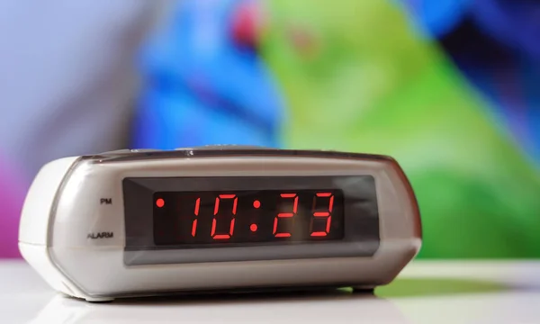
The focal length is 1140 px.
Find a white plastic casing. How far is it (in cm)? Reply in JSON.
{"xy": [103, 258], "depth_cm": 37.7}
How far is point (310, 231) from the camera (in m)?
0.401
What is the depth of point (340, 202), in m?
0.406
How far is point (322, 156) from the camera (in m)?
0.406
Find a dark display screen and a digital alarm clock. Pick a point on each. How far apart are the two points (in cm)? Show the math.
Dark display screen: at (248, 219), depth ≈ 39.5 cm
Digital alarm clock: at (219, 221), depth ≈ 39.2 cm
Gap in the image plane ≈ 1.0 cm
Depth gap = 39.5 - 39.2 = 0.3 cm
Distance = sqrt(gap in the image plane^2 + depth gap^2) = sqrt(1.0^2 + 0.3^2) = 1.0 cm
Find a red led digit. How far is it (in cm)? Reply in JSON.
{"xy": [231, 220], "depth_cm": 39.3}
